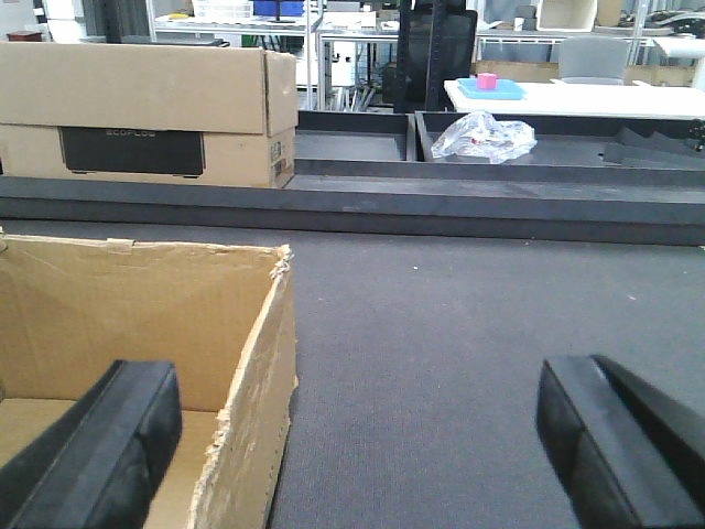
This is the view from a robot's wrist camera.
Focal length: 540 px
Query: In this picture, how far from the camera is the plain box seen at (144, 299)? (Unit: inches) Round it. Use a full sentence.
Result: The depth of the plain box seen at (144, 299) is 19in.
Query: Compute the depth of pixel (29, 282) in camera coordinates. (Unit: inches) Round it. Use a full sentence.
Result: Pixel (29, 282) sits 19in from the camera.
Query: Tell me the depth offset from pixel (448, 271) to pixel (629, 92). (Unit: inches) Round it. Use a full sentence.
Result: The difference in camera distance, pixel (629, 92) minus pixel (448, 271), is 55in.
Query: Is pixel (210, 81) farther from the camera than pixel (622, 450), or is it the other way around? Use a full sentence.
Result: Between pixel (210, 81) and pixel (622, 450), the object deeper in the scene is pixel (210, 81).
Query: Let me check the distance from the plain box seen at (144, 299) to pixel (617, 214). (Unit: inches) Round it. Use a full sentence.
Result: distance from the plain box seen at (144, 299) to pixel (617, 214) is roughly 29in
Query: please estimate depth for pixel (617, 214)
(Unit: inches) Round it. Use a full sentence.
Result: The camera depth at pixel (617, 214) is 35in.
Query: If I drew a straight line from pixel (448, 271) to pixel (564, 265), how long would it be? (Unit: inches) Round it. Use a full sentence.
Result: In the real scene, pixel (448, 271) and pixel (564, 265) are separated by 7in, point to point.
